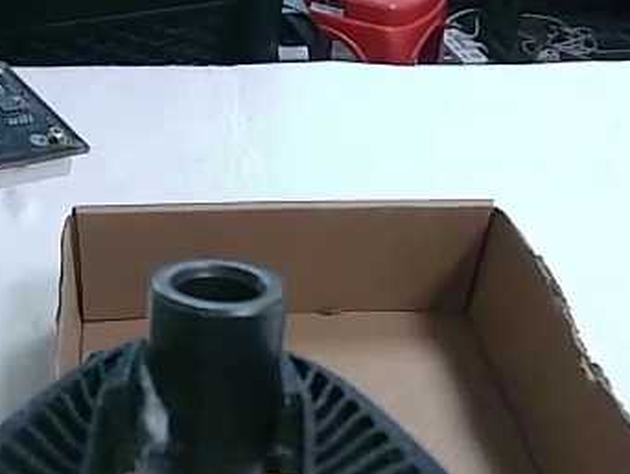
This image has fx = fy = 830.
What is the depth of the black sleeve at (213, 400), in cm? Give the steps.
True span ~ 2.0 cm
Opposite edges: (143, 396), (282, 405)
Span in the image = sqrt((282 - 143)**2 + (405 - 396)**2) = 139 px
Depth = focal length * true span / span in the image = 830 * 2.0 / 139 = 11.9 cm
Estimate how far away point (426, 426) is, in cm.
27.0
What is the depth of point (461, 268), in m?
0.299
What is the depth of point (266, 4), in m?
0.651
